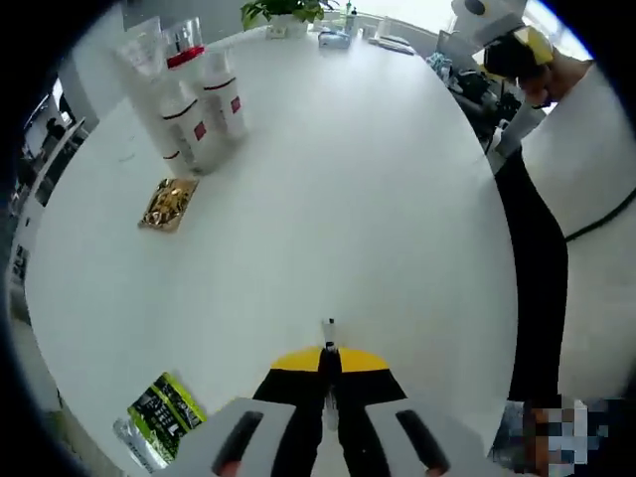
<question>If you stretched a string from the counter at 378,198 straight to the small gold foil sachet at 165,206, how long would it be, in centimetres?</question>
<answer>21.6 cm</answer>
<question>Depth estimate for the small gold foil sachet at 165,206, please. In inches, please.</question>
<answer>6.5 in</answer>
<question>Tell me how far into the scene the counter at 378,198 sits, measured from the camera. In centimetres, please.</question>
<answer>19.0 cm</answer>
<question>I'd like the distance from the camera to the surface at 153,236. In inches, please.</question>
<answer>6.1 in</answer>
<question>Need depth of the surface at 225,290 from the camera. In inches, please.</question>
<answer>5.7 in</answer>
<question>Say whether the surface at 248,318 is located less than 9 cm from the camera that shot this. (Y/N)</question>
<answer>N</answer>
